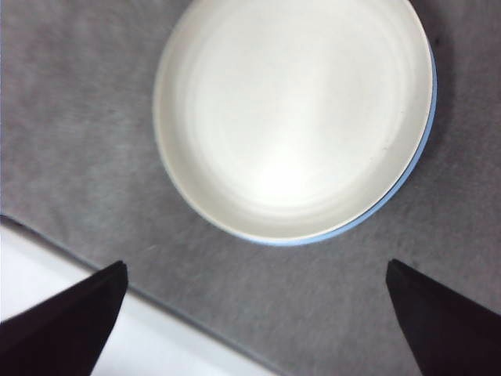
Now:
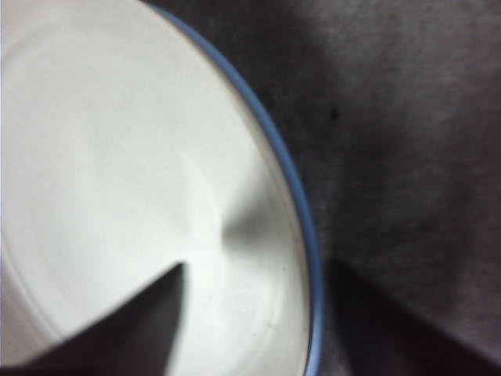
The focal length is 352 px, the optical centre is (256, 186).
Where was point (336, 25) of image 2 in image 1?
[443, 0]
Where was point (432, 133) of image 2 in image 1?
[488, 49]
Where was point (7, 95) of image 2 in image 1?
[220, 21]
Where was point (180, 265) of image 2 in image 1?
on the gripper
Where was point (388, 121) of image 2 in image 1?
[467, 44]
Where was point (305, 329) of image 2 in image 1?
[420, 131]
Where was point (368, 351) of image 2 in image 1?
on the gripper
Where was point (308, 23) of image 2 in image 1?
out of view
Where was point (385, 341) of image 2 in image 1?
on the gripper
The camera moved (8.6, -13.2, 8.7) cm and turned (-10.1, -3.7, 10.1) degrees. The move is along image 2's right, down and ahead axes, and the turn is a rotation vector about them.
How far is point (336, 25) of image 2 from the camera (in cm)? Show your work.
Match in image 1: (443, 0)
Lens distortion: small
Corrected for the turn = (443, 0) rotated by (10.1, 3.7, -10.1) degrees = (453, -137)
Disparity in y = -137 − 25 = -162 px
Pixels from centre = -137 − 186 = -323 px
Depth = (focal length × move down − pixels from centre × move ahead) ÷ disparity = (352 × (-13.2) − (-323) × 8.7) ÷ (-162) = (-4646.4 − (-2810.1)) ÷ (-162) = -1836.3 ÷ (-162) = 11.3 cm
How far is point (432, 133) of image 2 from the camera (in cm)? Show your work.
Match in image 1: (488, 49)
Lens distortion: small
Corrected for the turn = (488, 49) rotated by (10.1, 3.7, -10.1) degrees = (511, -86)
Disparity in y = -86 − 133 = -219 px
Pixels from centre = -86 − 186 = -272 px
Depth = (focal length × move down − pixels from centre × move ahead) ÷ disparity = (352 × (-13.2) − (-272) × 8.7) ÷ (-219) = (-4646.4 − (-2366.4)) ÷ (-219) = -2280 ÷ (-219) = 10.4 cm
